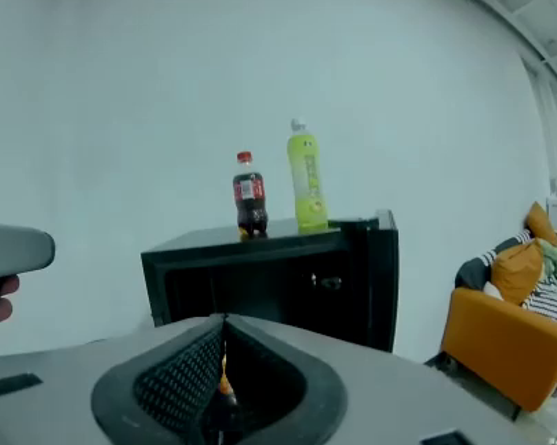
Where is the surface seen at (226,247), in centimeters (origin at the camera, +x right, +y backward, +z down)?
(-7.7, -30.9, 3.9)

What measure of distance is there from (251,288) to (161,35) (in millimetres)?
1025

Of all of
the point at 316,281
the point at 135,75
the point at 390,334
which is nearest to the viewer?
the point at 390,334

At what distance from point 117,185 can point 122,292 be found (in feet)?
1.330

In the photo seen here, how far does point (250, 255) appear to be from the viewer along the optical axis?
31.6 cm

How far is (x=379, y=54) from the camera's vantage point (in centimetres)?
79.3

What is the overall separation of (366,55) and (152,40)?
91.0 cm

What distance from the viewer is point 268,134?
2.285ft

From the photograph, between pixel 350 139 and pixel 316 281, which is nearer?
pixel 316 281

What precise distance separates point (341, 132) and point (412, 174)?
380 mm

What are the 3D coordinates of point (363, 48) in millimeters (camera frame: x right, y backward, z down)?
(422, -770, -755)

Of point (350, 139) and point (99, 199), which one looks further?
point (350, 139)

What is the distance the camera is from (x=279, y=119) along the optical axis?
70.2 centimetres

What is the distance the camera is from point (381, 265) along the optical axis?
0.995 feet

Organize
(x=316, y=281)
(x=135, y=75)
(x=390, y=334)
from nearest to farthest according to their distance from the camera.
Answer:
(x=390, y=334), (x=316, y=281), (x=135, y=75)

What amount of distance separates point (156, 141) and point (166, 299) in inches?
22.21

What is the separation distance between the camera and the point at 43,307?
0.493m

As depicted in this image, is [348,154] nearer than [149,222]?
No

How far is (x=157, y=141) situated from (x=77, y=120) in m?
0.371

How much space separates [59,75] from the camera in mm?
446

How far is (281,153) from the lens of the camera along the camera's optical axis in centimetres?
71.4

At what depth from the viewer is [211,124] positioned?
645 mm

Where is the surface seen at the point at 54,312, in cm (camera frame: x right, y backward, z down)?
(-90.3, -51.6, 40.6)
